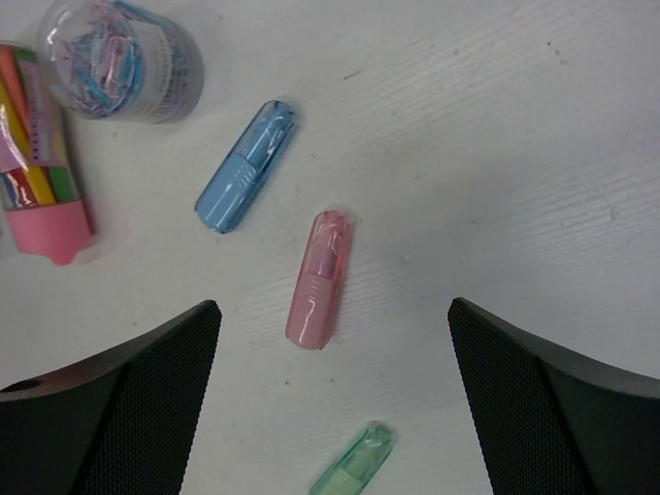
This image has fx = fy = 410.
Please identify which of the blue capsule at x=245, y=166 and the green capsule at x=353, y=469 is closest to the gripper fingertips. the blue capsule
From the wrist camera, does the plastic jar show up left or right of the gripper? left
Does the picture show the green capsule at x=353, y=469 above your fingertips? no
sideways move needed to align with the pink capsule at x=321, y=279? left by 8 millimetres
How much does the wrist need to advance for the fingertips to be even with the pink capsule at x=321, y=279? 55 millimetres
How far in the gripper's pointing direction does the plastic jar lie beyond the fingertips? 114 millimetres
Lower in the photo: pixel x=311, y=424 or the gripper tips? pixel x=311, y=424
